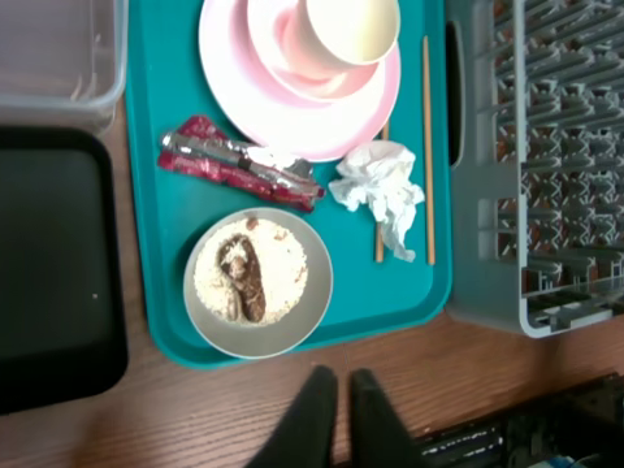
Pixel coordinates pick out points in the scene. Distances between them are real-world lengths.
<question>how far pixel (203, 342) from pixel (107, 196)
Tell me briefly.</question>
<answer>Around 14.1 cm, point to point.</answer>
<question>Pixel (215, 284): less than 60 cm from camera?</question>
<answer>Yes</answer>
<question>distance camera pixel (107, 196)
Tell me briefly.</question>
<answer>Approximately 33.3 cm.</answer>
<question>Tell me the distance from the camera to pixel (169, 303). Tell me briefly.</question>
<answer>Close to 35.6 cm.</answer>
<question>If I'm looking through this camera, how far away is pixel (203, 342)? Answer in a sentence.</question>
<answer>It's 36.7 cm away.</answer>
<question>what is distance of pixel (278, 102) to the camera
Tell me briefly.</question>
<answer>About 37.3 cm.</answer>
